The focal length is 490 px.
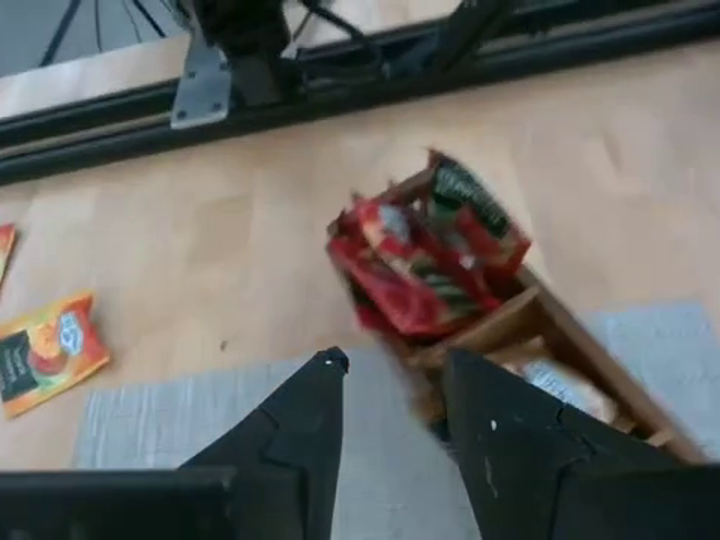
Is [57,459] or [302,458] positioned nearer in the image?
[302,458]

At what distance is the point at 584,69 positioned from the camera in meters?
0.368

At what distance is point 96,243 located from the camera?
14.55 inches

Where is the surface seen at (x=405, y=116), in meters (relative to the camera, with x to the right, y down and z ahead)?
(0.035, -0.118, 0.376)

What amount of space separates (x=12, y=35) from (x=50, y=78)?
275.3 centimetres

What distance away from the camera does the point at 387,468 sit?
0.801 feet

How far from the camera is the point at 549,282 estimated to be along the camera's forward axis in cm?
28.2

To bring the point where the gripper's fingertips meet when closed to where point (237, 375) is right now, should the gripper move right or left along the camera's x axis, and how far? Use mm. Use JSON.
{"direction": "left", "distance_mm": 79}

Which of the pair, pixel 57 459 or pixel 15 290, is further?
pixel 15 290

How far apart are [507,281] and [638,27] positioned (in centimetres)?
26.0

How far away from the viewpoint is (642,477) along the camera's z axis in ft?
0.146

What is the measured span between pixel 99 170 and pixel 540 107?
0.366m

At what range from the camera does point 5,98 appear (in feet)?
1.666

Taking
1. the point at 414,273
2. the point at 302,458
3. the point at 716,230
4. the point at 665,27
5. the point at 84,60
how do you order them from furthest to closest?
the point at 84,60
the point at 665,27
the point at 716,230
the point at 414,273
the point at 302,458

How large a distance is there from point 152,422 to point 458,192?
0.218 m

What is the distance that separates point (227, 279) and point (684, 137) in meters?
0.313

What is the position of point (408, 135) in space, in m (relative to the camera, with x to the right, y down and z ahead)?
(0.036, -0.100, 0.364)

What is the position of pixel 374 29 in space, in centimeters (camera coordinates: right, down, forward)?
(1.2, -21.4, 43.2)

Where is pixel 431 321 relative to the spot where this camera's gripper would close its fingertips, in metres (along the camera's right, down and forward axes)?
(0.023, 0.001, 0.094)

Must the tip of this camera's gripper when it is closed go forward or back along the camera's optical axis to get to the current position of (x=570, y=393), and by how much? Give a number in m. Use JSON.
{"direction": "forward", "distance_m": 0.098}

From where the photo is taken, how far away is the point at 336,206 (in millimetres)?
342

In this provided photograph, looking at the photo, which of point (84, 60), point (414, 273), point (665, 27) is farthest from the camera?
point (84, 60)

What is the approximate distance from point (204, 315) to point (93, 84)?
1.055 feet

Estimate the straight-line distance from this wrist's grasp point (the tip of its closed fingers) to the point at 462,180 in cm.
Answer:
11.9

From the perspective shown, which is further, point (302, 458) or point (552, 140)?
point (552, 140)

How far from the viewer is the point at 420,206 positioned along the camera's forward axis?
0.219 metres

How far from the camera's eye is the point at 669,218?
289mm
